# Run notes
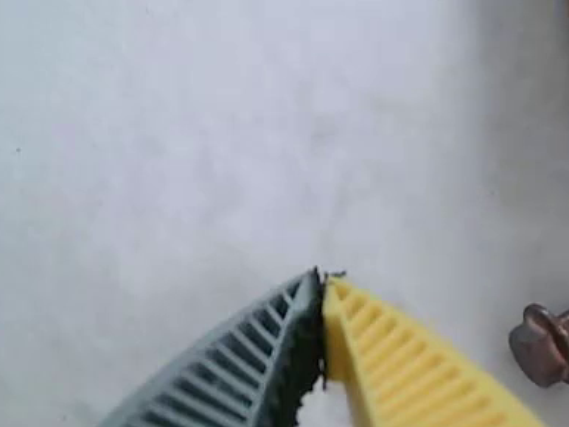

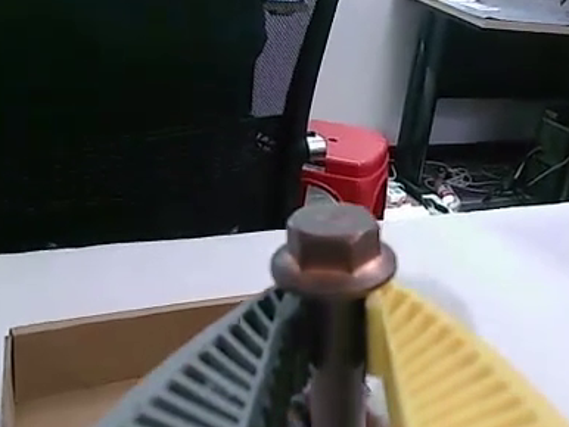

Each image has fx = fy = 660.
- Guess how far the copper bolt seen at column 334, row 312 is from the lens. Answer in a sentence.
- Its depth is about 11 centimetres.
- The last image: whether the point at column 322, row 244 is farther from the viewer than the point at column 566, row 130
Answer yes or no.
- No.
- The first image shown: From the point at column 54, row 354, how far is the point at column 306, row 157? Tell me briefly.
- roughly 9 centimetres
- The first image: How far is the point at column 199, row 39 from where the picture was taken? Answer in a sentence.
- It's 24 centimetres away.
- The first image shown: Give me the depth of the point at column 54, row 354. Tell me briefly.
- 19 centimetres.
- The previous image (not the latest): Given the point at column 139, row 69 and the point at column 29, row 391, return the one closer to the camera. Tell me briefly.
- Should be the point at column 29, row 391.
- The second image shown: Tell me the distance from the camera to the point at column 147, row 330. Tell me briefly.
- Depth: 37 centimetres.
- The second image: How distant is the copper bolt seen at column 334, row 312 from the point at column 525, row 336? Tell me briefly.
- 38 centimetres or so.
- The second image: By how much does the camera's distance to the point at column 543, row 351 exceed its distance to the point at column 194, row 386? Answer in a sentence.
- My estimate is 34 centimetres.
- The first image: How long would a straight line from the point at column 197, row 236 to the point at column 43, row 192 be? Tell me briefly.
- Close to 5 centimetres.
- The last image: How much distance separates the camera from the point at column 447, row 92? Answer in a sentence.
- It's 209 centimetres away.
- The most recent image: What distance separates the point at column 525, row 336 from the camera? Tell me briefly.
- 45 centimetres or so.
